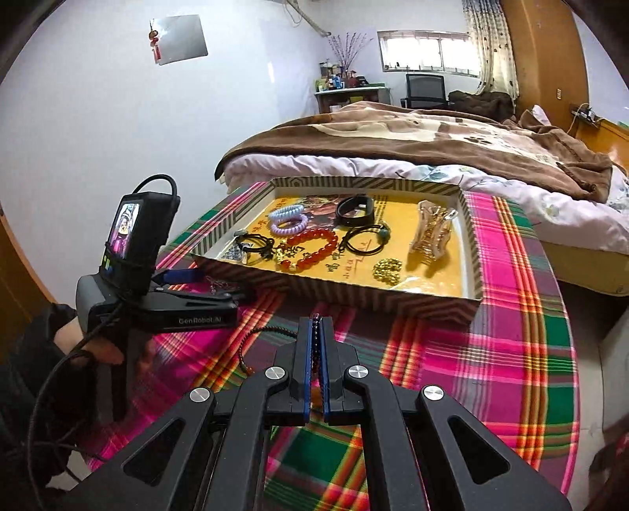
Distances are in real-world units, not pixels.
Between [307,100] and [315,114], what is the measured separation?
0.692 ft

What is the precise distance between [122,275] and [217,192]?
63.21 inches

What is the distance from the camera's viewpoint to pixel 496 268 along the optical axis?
0.217 meters

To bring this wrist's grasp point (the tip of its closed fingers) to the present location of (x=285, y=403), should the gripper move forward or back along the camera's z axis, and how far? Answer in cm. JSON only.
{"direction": "back", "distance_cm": 6.1}

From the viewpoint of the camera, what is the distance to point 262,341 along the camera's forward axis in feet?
0.685

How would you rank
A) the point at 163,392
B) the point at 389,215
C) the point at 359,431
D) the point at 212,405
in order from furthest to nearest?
the point at 389,215 → the point at 163,392 → the point at 359,431 → the point at 212,405

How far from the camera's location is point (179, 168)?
4.088 ft

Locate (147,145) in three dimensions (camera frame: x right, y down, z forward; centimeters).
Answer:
(-93.5, -66.8, 100.8)

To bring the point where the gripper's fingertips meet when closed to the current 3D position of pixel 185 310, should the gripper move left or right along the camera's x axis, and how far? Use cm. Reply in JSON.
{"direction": "left", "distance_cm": 9.3}

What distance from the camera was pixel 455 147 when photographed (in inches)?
27.53

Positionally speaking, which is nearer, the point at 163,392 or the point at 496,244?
the point at 163,392

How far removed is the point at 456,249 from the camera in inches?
9.85

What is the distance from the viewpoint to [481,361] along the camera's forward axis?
14.9cm

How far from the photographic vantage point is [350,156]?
2.344ft

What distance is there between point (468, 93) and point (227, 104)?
2.236 metres

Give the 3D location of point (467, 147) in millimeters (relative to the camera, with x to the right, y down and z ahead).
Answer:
(587, -440, 700)

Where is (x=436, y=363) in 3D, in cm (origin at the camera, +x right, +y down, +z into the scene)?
(9.8, 7.9, 16.1)

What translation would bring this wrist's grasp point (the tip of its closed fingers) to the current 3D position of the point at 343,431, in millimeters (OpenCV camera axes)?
(20, 79, 8)

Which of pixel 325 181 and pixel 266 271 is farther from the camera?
pixel 325 181

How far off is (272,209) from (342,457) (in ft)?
1.219

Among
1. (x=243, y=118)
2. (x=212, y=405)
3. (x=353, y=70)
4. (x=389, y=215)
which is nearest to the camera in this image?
(x=212, y=405)

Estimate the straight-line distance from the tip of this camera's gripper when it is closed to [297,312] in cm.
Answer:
10.2

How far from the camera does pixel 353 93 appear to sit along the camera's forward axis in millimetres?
2161

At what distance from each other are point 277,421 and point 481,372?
16.7cm

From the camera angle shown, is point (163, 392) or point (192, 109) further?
point (192, 109)

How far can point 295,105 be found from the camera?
199.8 centimetres

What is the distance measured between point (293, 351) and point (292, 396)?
0.93 inches
